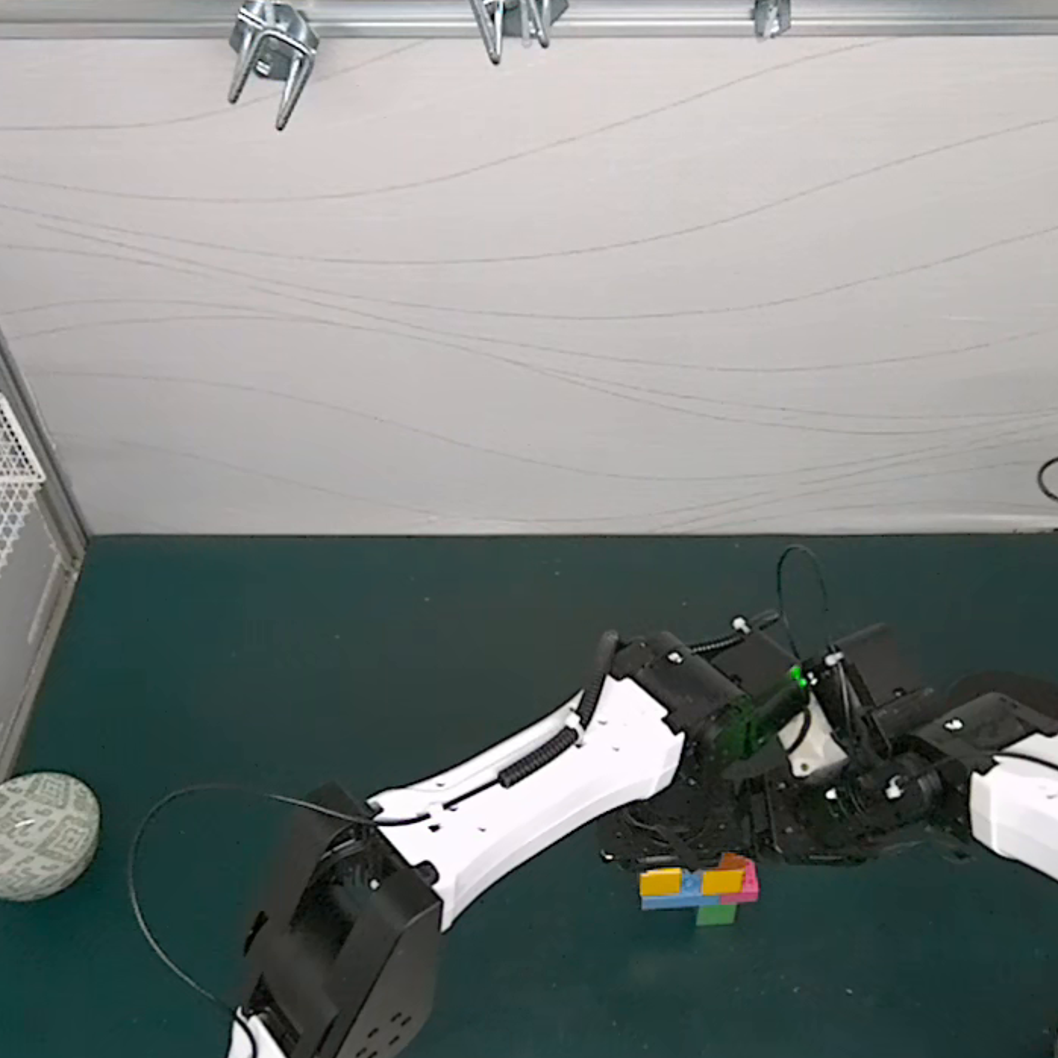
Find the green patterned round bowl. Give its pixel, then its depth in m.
(20, 837), 0.978 m
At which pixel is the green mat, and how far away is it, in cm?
(975, 1048), 86.5 cm
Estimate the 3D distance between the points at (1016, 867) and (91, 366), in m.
0.946
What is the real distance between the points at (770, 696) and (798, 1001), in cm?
31.5
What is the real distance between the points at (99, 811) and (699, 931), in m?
0.525
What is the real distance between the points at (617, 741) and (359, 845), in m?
0.148
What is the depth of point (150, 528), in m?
1.277
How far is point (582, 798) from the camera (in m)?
0.595
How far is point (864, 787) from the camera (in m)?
0.666
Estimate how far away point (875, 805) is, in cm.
66.5
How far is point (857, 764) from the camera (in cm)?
74.5
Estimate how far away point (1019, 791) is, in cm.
59.9
